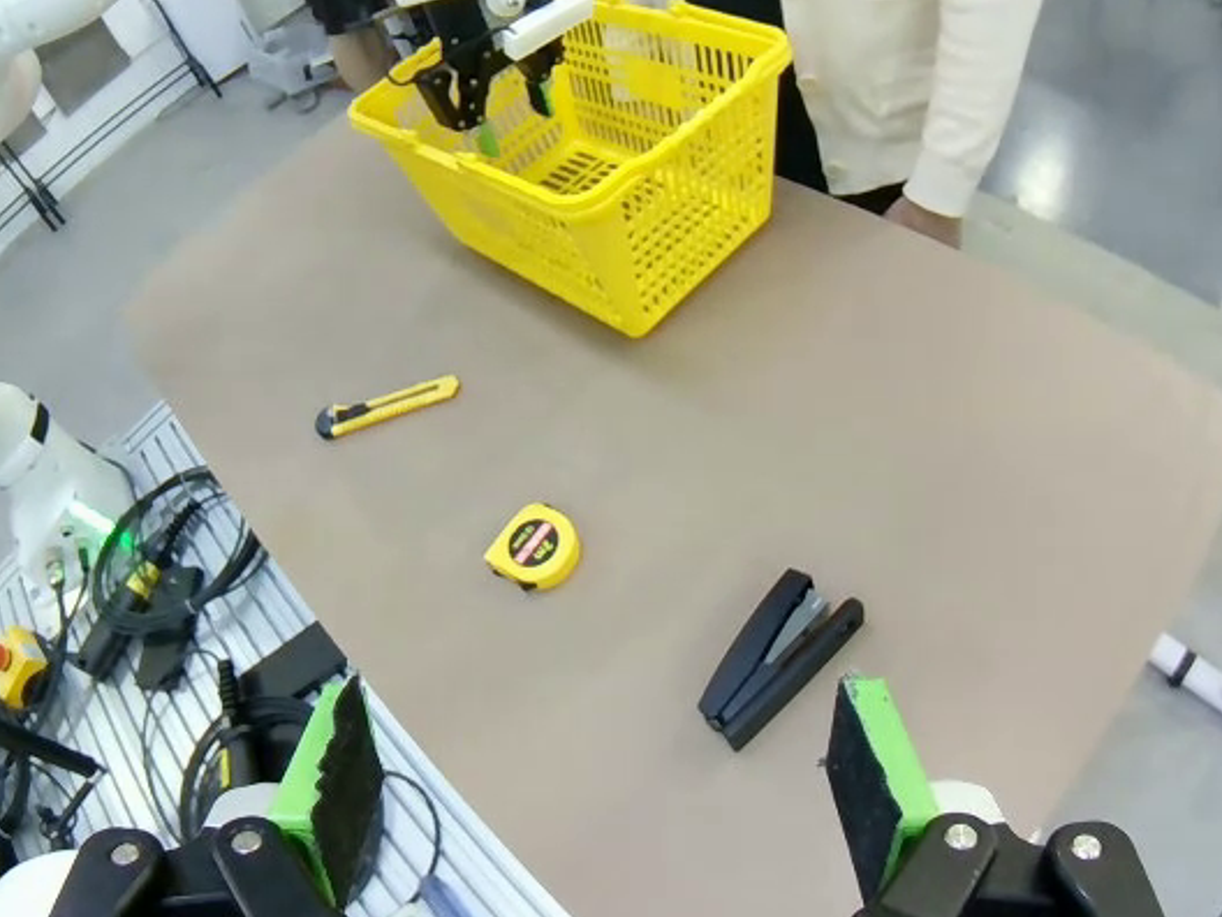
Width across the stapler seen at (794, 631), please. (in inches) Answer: It measures about 2 in.
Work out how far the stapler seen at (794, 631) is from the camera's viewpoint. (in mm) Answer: About 512 mm.
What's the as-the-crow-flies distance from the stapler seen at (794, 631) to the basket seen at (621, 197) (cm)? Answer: Looks like 31 cm.
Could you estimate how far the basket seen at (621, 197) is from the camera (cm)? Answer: The camera is 56 cm from the basket seen at (621, 197).
